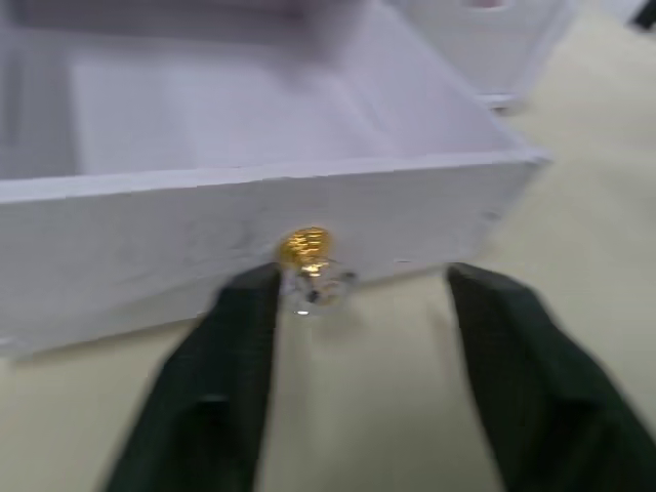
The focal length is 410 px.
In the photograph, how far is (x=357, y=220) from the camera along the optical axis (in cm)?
10.0

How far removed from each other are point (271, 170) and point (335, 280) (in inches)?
1.27

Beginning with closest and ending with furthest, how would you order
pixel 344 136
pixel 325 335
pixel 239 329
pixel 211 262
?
pixel 239 329
pixel 211 262
pixel 325 335
pixel 344 136

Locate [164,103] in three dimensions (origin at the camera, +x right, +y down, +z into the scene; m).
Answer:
(-0.063, -0.055, 0.161)

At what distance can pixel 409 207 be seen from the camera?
0.104 m

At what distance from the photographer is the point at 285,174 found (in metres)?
0.081

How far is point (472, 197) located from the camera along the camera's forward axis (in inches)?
4.54

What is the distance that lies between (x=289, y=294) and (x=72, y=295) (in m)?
0.048

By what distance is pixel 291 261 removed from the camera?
9.6 cm

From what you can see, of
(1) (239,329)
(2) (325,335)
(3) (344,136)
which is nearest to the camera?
(1) (239,329)

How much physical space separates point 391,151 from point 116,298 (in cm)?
11.9

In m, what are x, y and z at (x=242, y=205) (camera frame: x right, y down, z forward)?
(-0.016, -0.007, 0.082)

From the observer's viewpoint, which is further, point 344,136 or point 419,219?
point 344,136

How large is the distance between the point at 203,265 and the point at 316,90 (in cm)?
12.9

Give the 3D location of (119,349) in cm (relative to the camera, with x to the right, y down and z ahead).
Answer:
(-5.3, 2.8, 10.6)

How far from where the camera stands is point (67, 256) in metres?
0.082

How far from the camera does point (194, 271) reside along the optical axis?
0.092m

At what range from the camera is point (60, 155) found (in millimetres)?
132

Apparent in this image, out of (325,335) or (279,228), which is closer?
(279,228)

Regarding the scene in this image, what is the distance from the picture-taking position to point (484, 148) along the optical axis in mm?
137

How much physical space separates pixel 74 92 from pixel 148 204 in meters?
0.106

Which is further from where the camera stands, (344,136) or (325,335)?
(344,136)
